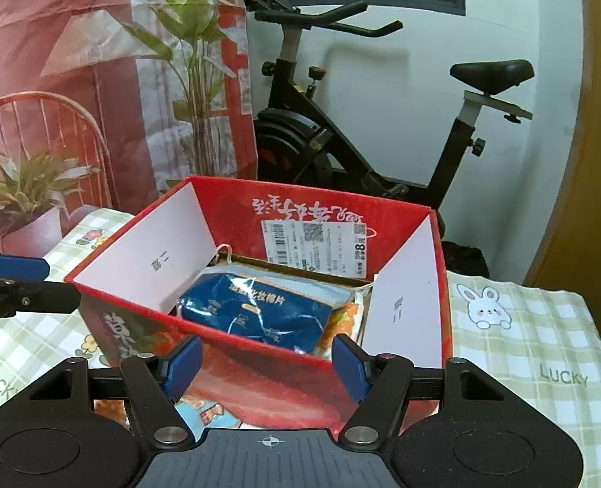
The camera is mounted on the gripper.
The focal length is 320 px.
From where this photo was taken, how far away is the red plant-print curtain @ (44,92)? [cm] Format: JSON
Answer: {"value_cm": 40.9}
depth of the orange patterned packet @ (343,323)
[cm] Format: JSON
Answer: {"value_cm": 32.3}
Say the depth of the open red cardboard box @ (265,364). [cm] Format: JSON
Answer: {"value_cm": 18.8}
